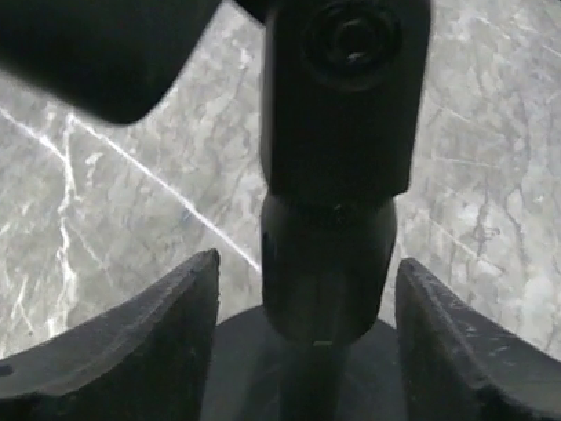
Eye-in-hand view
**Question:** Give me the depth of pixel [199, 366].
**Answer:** Roughly 0.126 meters.

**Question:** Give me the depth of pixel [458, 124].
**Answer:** Roughly 0.312 meters.

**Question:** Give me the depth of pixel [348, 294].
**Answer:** Roughly 0.113 meters.

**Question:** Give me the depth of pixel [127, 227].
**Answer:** Roughly 0.273 meters.

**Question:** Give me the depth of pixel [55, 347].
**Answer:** Roughly 0.091 meters.

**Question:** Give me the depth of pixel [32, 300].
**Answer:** Roughly 0.251 meters.

